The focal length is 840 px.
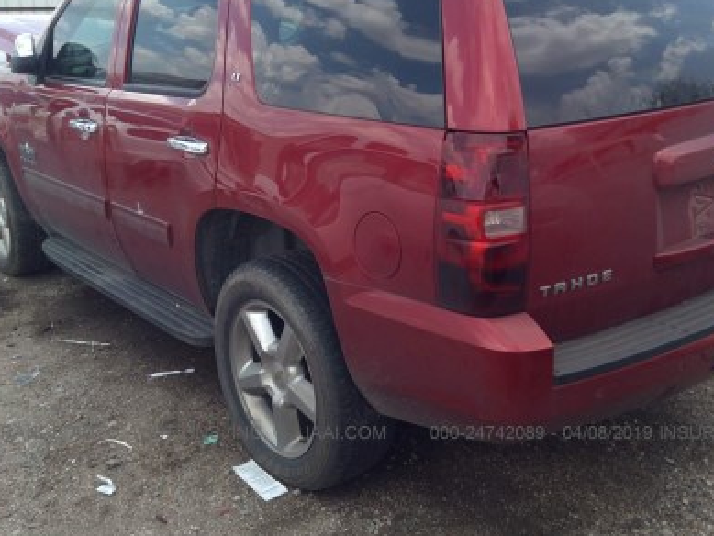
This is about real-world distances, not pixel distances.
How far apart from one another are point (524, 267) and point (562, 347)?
33 centimetres

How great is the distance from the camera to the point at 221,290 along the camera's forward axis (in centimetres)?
330

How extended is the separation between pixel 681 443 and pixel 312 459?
147 cm

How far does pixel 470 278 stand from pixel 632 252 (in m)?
0.55

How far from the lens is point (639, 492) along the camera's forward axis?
9.89ft

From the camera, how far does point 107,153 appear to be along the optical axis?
3.81 m

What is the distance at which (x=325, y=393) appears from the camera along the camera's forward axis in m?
2.80

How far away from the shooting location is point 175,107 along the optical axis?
10.8ft

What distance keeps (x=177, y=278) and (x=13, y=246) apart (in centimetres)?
220

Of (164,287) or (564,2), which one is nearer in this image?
(564,2)

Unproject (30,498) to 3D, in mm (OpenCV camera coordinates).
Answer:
(-1178, 829, 3218)

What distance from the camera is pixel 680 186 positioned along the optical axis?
245 cm

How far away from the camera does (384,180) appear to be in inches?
93.5

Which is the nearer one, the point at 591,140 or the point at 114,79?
the point at 591,140

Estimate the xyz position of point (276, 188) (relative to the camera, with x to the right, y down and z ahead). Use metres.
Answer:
(-0.26, -0.26, 2.78)

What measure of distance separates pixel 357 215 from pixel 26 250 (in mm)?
3517

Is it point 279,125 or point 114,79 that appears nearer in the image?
point 279,125

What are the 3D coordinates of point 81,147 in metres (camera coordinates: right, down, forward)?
(-1.29, -0.57, 4.05)

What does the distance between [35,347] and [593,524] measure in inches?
118

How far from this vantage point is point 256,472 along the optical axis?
3.29 m

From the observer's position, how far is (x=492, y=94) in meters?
2.16

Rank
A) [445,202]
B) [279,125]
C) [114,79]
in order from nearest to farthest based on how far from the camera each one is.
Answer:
[445,202] < [279,125] < [114,79]

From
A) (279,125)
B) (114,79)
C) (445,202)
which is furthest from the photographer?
(114,79)
